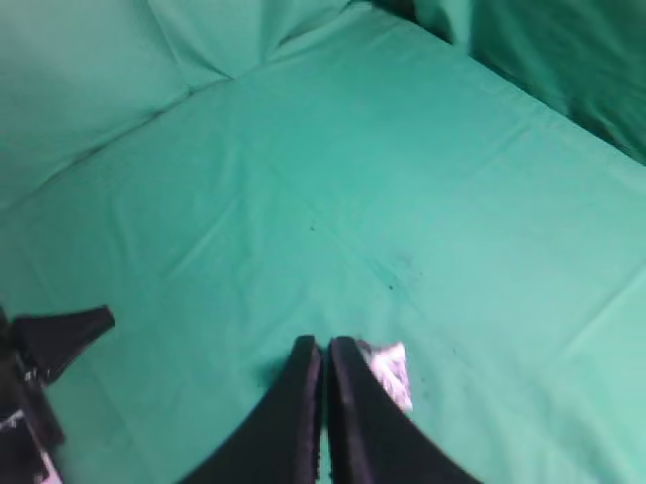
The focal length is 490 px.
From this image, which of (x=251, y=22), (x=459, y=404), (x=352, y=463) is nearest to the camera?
(x=352, y=463)

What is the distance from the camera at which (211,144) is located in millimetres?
746

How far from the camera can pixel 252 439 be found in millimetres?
74

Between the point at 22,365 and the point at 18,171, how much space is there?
375 millimetres

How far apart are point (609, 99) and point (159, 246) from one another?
0.62m

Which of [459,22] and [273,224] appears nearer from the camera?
[273,224]

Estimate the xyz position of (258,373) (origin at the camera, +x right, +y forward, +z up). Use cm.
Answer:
(-7.3, 54.8, -16.5)

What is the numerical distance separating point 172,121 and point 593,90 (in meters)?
0.61

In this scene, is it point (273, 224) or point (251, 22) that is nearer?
point (273, 224)

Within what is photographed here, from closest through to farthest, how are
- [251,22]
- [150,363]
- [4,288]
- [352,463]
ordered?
[352,463]
[150,363]
[4,288]
[251,22]

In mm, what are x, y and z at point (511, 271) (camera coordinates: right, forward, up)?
(217, 581, -56)

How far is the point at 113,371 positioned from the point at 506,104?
630 mm

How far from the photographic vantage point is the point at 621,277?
1.842 ft

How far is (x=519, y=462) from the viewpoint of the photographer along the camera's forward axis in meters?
0.48

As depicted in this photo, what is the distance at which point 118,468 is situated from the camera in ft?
1.68

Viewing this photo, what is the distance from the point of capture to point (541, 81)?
0.73 metres

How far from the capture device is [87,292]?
2.063 ft

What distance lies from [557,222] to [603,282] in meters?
0.09

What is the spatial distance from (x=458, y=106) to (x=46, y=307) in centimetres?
62.1

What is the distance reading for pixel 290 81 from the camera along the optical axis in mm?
808

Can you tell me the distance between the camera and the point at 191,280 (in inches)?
24.47

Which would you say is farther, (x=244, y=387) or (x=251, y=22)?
(x=251, y=22)

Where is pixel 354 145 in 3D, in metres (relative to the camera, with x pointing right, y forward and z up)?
(0.043, 0.716, 0.113)
